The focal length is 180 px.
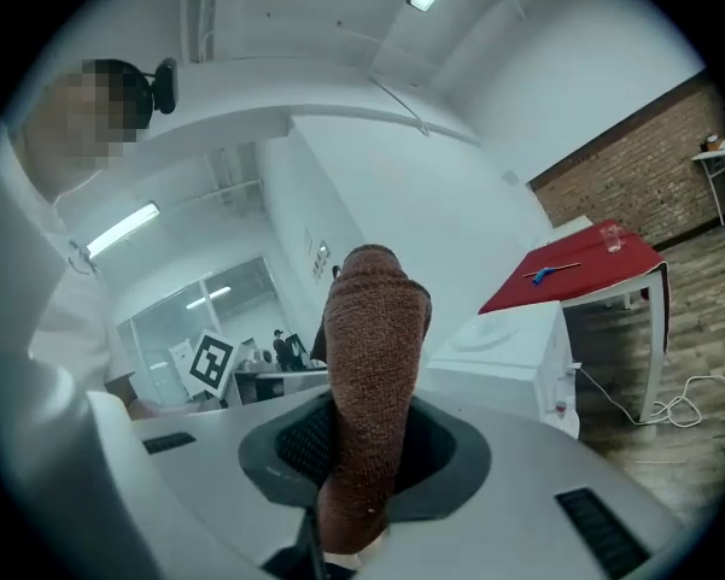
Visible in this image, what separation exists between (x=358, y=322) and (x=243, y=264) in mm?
2770

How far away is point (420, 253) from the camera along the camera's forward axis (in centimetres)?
75.8

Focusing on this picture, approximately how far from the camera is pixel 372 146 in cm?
87.5

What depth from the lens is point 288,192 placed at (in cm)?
122.2

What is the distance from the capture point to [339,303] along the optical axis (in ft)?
0.245

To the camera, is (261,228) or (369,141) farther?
(261,228)

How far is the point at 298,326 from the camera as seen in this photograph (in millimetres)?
2267

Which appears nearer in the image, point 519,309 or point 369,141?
point 519,309

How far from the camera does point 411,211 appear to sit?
82.0 cm

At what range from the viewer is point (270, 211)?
216.2cm

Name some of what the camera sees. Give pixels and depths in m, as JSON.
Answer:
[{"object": "brown cloth", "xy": [369, 382], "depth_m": 0.066}]

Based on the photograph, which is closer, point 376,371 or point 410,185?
point 376,371

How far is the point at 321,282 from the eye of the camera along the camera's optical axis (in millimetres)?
1409

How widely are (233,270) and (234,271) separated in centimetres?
7.3

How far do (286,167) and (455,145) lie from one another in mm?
1546

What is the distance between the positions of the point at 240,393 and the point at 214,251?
2.777 m

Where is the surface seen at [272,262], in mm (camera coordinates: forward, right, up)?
(2369, -1251, 388)

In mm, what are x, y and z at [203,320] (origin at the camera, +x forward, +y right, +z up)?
(1887, -2037, -370)
